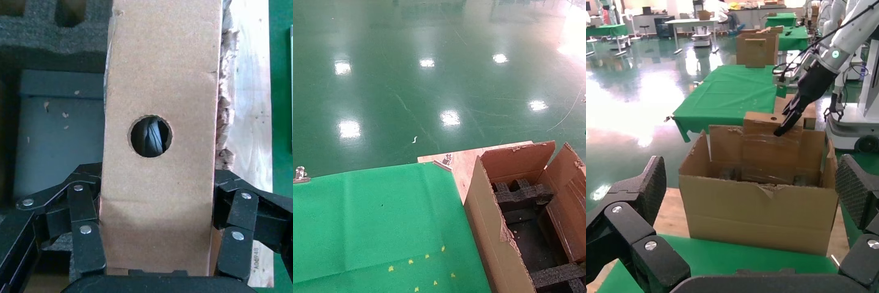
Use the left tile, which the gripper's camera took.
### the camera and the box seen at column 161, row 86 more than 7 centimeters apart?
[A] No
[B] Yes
[B]

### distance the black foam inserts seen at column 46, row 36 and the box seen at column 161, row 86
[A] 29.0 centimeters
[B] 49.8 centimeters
[A]

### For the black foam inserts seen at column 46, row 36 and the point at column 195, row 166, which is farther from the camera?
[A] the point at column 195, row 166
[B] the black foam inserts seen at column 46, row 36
[B]

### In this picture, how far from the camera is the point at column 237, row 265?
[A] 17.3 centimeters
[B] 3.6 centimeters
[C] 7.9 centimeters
[C]

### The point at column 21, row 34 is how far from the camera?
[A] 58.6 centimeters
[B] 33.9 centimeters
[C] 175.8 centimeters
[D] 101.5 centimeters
[B]

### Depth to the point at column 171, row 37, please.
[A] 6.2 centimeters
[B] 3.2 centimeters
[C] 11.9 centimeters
[C]

